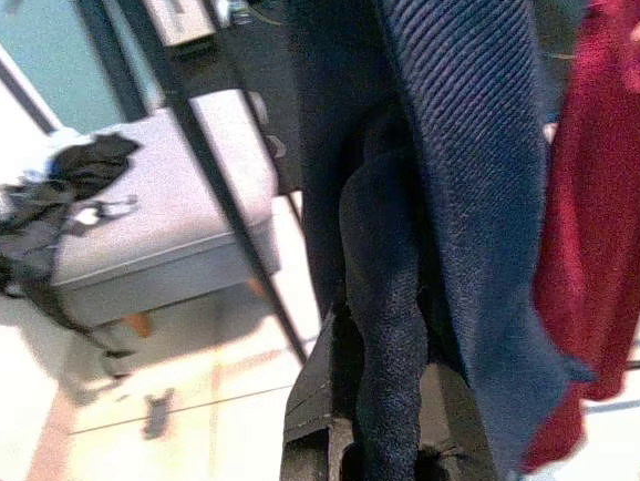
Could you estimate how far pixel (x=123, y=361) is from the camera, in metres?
1.081 m.

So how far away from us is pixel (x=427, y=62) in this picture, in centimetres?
6.3 cm.

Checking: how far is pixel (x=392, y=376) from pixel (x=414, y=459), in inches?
0.4 in.

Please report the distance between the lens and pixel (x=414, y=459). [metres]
0.060 m.

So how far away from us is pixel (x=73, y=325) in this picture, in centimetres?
86.7 cm.

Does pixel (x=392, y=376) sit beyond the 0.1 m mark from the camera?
No.

